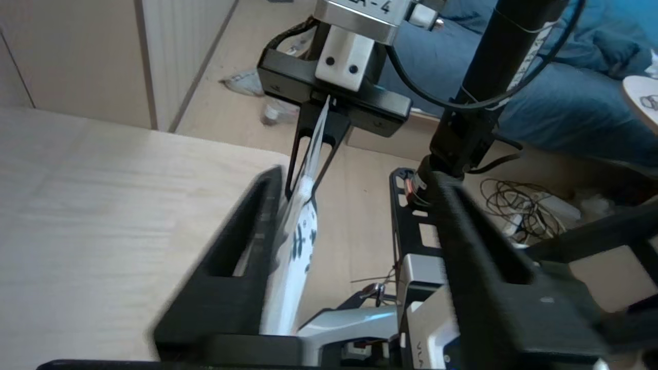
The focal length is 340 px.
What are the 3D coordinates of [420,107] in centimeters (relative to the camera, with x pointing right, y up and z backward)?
(39.2, 34.9, -143.5)

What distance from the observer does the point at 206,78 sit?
189.8 cm

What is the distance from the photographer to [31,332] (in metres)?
0.247

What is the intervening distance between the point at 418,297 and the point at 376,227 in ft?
2.887

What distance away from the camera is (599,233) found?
0.931 ft

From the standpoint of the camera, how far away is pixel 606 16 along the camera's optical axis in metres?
1.755

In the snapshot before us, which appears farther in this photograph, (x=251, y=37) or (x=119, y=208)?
(x=251, y=37)

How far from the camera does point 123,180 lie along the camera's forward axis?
355 millimetres

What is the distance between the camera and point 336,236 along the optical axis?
4.379 ft

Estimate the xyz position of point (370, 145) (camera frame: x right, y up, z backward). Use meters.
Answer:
(0.210, 0.220, -1.725)

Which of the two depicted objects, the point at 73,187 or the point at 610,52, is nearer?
the point at 73,187

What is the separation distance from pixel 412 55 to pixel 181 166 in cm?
120.2

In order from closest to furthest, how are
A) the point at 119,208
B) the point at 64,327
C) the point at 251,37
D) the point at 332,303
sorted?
the point at 64,327
the point at 119,208
the point at 332,303
the point at 251,37

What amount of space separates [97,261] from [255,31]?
234.3cm

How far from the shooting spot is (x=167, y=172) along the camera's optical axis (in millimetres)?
377

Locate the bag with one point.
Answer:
(298, 247)

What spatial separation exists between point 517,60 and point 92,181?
1.669 feet

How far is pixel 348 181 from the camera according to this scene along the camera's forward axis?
1.555m
